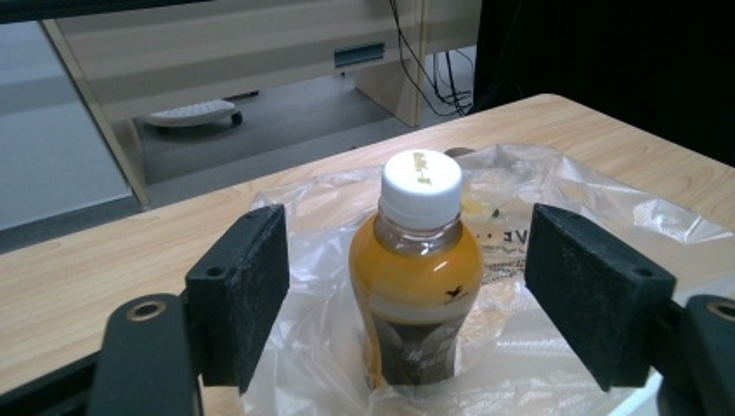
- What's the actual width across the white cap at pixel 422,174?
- About 1.1 inches, judging by the image.
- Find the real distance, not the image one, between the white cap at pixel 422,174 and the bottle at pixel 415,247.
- Somewhere around 1.1 inches.
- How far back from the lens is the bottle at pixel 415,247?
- It's about 5.6 inches away.
